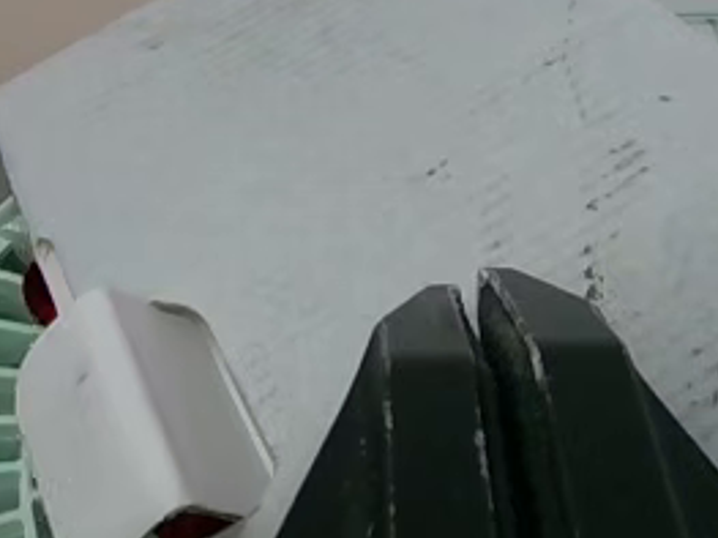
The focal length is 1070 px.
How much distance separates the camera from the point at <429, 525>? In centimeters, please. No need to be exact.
6 centimeters

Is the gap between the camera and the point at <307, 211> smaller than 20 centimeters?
yes

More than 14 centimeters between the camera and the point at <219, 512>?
no

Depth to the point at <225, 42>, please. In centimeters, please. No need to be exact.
15 centimeters

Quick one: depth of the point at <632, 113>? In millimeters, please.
122 millimeters

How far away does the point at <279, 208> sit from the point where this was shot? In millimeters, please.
129 millimeters

